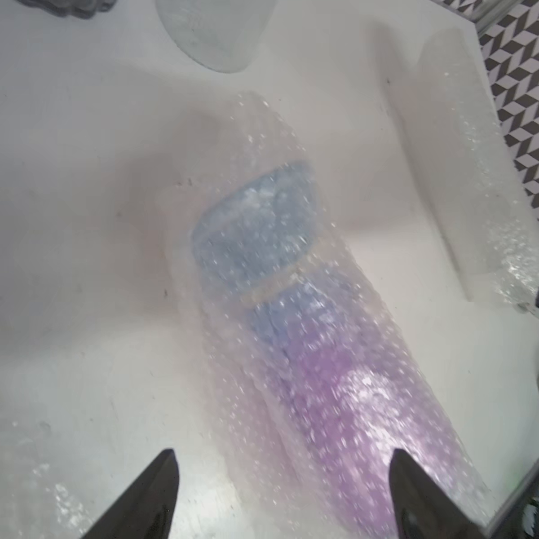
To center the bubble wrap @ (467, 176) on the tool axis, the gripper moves 26.3 cm to the right and 2.3 cm up.
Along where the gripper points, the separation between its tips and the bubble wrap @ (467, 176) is 32.3 cm.
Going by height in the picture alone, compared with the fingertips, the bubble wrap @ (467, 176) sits higher.
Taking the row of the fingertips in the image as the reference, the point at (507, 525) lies below it.
